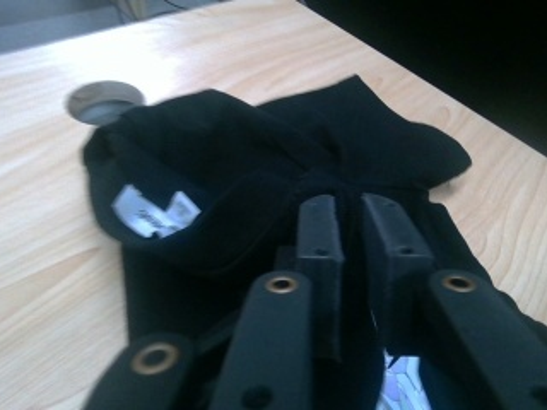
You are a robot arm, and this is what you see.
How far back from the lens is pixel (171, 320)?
About 6.7 inches.
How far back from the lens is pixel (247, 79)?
About 12.2 inches.
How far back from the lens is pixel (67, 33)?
About 50.5 inches.
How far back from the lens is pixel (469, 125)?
About 12.3 inches.
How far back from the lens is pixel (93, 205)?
About 8.4 inches.
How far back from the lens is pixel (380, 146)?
About 10.2 inches.
